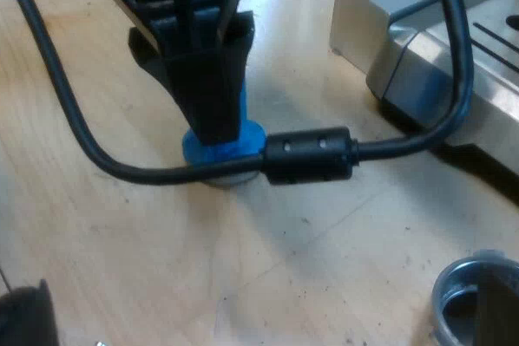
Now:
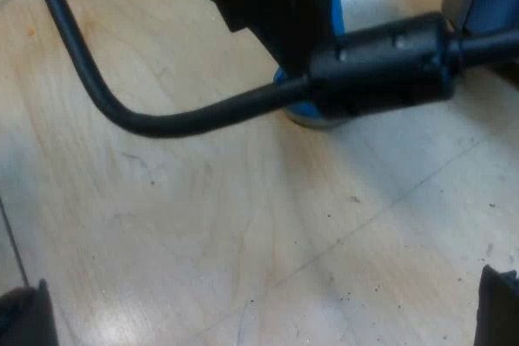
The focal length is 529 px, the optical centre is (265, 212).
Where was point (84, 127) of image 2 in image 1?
[55, 148]
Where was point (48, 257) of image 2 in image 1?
[27, 261]
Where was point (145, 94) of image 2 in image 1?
[114, 125]
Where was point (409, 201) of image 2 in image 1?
[346, 224]
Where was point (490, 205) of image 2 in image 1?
[406, 228]
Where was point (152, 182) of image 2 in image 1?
[126, 200]
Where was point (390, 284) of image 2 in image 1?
[336, 286]
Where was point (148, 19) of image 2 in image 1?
[112, 61]
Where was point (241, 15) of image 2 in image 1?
moved
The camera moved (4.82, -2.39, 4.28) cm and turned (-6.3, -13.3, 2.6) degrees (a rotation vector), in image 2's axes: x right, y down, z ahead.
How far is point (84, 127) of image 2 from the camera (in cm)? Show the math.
In image 1: (55, 148)
Lens distortion: small
With the camera's turn undone = (55, 148) rotated by (6.3, 13.3, -2.6) degrees = (181, 100)
Disparity in x = 181 - 84 = 97 px
Pixels from centre = 181 - 265 = -84 px
Depth = (focal length × move right - pixels from centre × move ahead) / disparity = (529 × 4.82 - (-84) × 4.28) / 97 = (2549.78 - (-359.52)) / 97 = 2909.3 / 97 = 30.0 cm
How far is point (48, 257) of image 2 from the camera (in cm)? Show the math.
In image 1: (27, 261)
Lens distortion: small
With the camera's turn undone = (27, 261) rotated by (6.3, 13.3, -2.6) degrees = (165, 208)
Disparity in x = 165 - 48 = 117 px
Pixels from centre = 165 - 265 = -100 px
Depth = (focal length × move right - pixels from centre × move ahead) / disparity = (529 × 4.82 - (-100) × 4.28) / 117 = (2549.78 - (-428)) / 117 = 2977.78 / 117 = 25.5 cm
